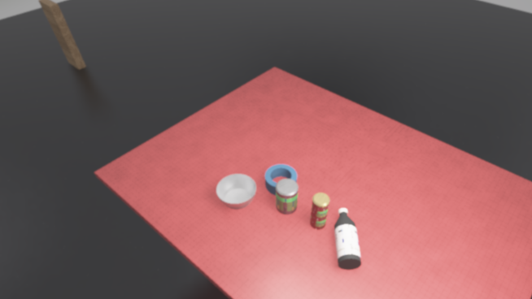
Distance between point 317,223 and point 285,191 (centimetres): 14.7
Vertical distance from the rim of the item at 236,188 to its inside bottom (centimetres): 5.6
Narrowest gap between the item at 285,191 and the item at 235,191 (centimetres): 7.1
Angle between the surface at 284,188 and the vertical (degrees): 88
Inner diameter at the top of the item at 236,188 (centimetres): 13.3
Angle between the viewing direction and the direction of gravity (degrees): 48
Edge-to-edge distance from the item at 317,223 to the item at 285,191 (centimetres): 6.1
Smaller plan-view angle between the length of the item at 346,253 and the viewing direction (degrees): 4
